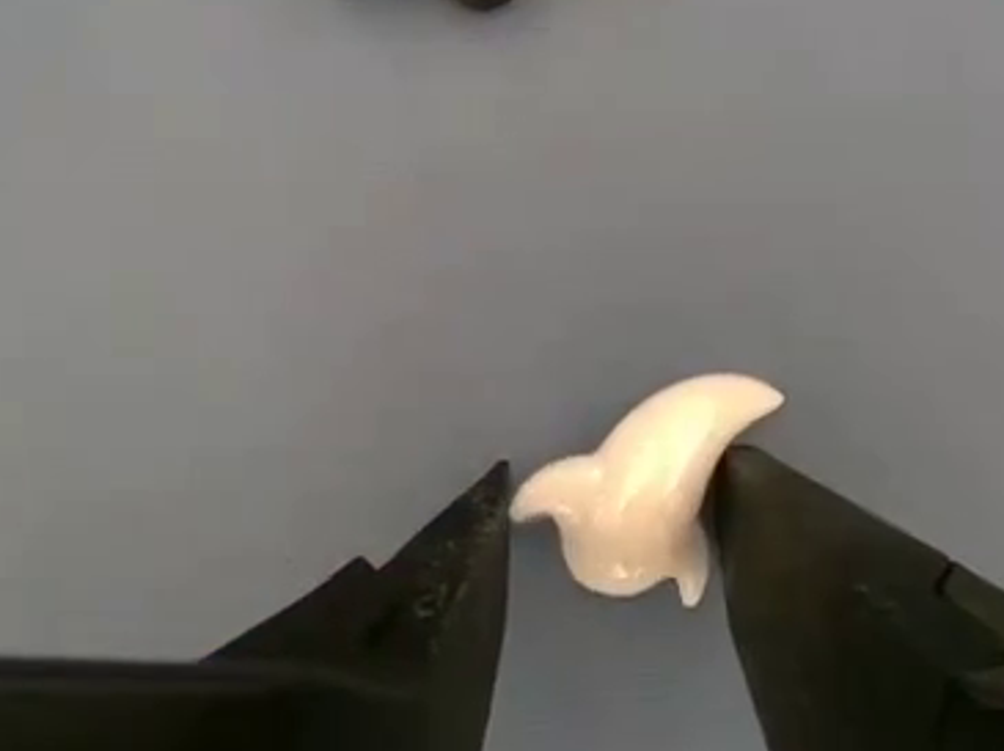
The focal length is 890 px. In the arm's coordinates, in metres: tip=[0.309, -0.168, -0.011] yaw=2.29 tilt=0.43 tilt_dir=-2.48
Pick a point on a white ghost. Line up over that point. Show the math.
White ghost: at (620, 493)
Where the gripper would land: (596, 489)
Error right in the picture: about 0.001 m
Error up in the picture: about 0.000 m
Picture right, in the arm's axes = (cos(yaw), sin(yaw)) = (cos(2.29), sin(2.29)) = (-0.659, 0.752)
Picture up, in the arm's axes = (-sin(yaw), cos(yaw)) = (-0.752, -0.659)
Move = error right * picture right + error up * picture up = 0.001 * (-0.659, 0.752) + 0.000 * (-0.752, -0.659) = (-0.001, 0.001) m
Target = tip + move = (0.309, -0.168) + (-0.001, 0.001) = (0.308, -0.167) m
Length of the move = sqrt((-0.001)^2 + 0.001^2) = 0.001 m
Lined up before moving (within 0.02 m)? 0.001 < 0.02, so yes
